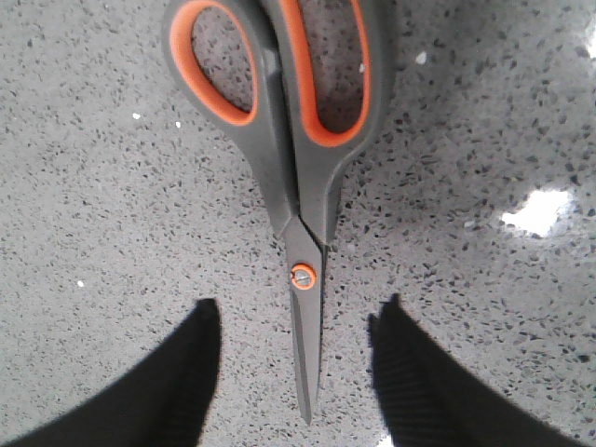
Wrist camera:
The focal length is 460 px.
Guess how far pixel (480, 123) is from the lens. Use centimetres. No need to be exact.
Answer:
14
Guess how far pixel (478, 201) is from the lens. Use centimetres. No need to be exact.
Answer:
15
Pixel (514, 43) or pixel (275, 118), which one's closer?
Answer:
pixel (514, 43)
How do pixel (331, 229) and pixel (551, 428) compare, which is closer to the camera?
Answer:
pixel (551, 428)
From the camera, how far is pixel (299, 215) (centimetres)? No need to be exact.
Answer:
17
